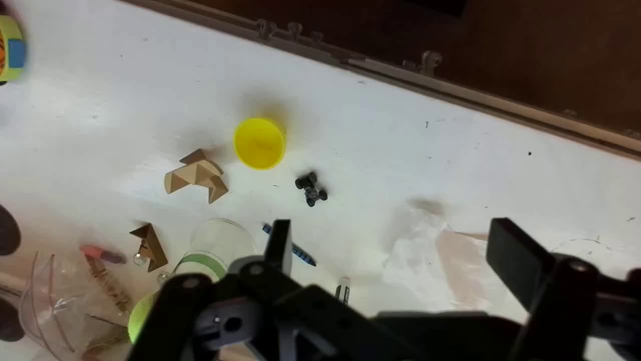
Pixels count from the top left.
Query: Depth estimate for pixel x=38, y=141, please.
Result: From the lens, pixel x=38, y=141 is about 0.487 m away.
Query: Compared to pixel x=95, y=37, how much farther from the lens is pixel x=90, y=203?
Result: Pixel x=90, y=203 sits deeper in the scene than pixel x=95, y=37, by 0.091 m.
Query: which is deeper pixel x=290, y=289 or pixel x=123, y=71
Result: Between pixel x=290, y=289 and pixel x=123, y=71, the more distant from the lens is pixel x=123, y=71.
Query: For this image, determine the depth of pixel x=425, y=101.
Result: Pixel x=425, y=101 appears at a camera distance of 0.391 m.
Query: How far off is pixel x=597, y=40 from whoever took this picture?
Result: Pixel x=597, y=40 lies at roughly 1.072 m from the camera.
Query: Straight-line distance, pixel x=38, y=141 to pixel x=597, y=40?
Result: The straight-line distance between pixel x=38, y=141 and pixel x=597, y=40 is 1.361 m.
Query: Please compute the straight-line distance between pixel x=95, y=37 and pixel x=290, y=289.
Result: The distance separating pixel x=95, y=37 and pixel x=290, y=289 is roughly 0.452 m.
